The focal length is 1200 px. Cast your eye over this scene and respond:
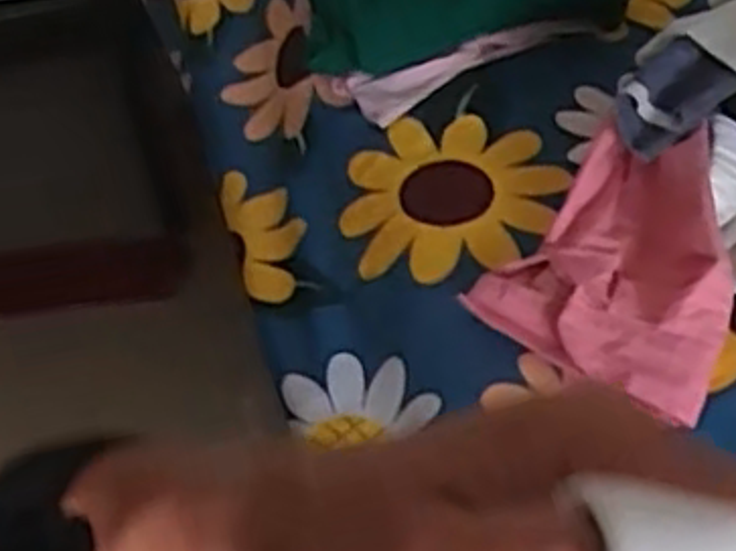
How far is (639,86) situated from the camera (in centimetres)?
73.6

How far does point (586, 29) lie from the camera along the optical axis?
0.897 meters

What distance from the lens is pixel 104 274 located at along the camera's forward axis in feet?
4.919

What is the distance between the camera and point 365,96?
2.848 feet

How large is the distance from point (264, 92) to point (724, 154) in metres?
0.404

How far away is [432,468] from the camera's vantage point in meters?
0.255

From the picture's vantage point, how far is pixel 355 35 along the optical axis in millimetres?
865

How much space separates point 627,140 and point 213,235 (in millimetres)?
841

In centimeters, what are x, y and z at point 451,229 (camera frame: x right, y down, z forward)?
(5.5, -3.0, 78.0)

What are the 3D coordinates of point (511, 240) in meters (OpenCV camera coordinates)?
(0.094, -0.024, 0.777)

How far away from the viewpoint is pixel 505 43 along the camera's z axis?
2.901 ft

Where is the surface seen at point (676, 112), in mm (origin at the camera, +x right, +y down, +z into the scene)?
(193, -102, 732)

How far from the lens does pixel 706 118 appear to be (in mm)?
729

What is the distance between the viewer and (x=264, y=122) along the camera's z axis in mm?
946
